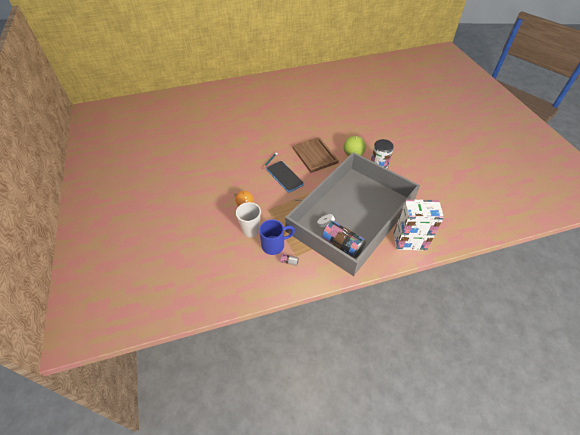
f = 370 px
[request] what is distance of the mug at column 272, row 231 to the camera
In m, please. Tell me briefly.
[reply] Somewhere near 1.17 metres.
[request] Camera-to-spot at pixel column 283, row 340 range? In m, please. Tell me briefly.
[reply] Close to 1.76 metres.
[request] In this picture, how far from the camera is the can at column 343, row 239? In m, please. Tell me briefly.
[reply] Maybe 1.10 metres.
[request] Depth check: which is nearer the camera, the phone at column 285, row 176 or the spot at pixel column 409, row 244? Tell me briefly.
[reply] Going with the spot at pixel column 409, row 244.
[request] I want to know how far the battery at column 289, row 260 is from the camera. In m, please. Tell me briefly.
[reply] It's about 1.10 metres away.
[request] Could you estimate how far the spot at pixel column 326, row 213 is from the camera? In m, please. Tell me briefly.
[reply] That's 1.24 metres.
